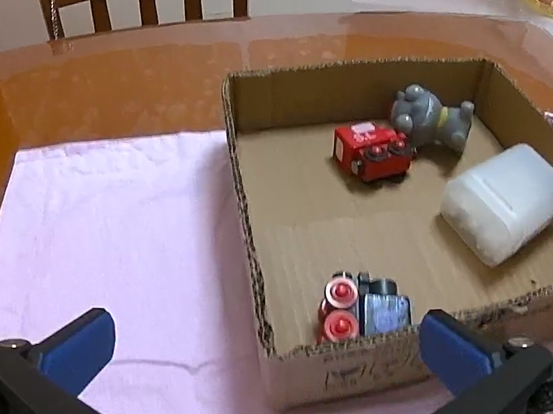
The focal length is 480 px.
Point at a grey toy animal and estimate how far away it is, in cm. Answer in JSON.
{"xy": [433, 117], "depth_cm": 36.4}
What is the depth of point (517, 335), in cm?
24.5
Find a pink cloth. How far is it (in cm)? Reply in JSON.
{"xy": [120, 219], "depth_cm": 35.4}
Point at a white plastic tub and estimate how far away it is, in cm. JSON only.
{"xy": [506, 203], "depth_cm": 28.4}
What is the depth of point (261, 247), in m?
0.320
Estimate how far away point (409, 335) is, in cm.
20.8
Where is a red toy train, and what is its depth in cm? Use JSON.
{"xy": [372, 152], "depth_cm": 34.6}
